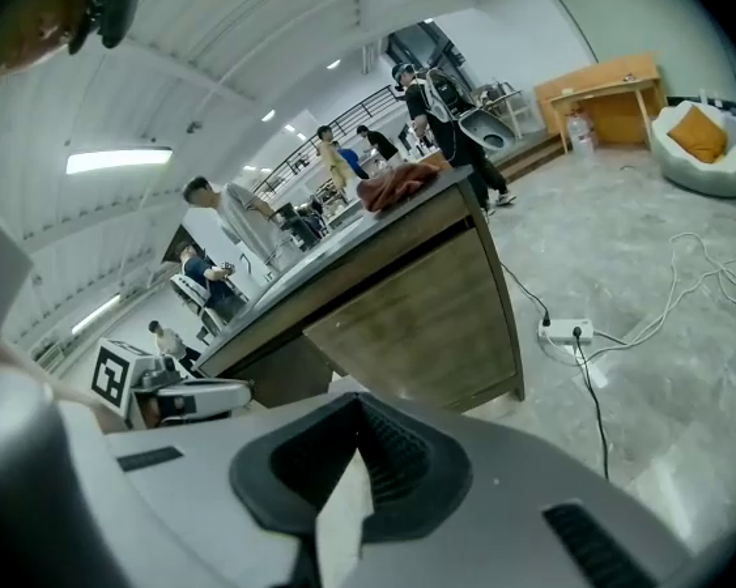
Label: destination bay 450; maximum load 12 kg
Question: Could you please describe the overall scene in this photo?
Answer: This is a tilted, wide-angle view of a large indoor workspace with a pale floor, bright ceiling lights and a railing in the background. Several people are standing or sitting around a long desk, and some of them appear to be busy with equipment. Part of a grey device fills the bottom of the view.

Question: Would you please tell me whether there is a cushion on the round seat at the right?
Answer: Yes, there is a cushion on it.

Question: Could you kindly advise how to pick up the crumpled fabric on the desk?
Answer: Pinch a raised fold and lift gently.

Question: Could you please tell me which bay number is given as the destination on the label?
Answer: The destination on the label is bay 450.

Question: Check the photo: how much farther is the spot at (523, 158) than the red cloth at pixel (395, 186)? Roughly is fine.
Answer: 168 cm

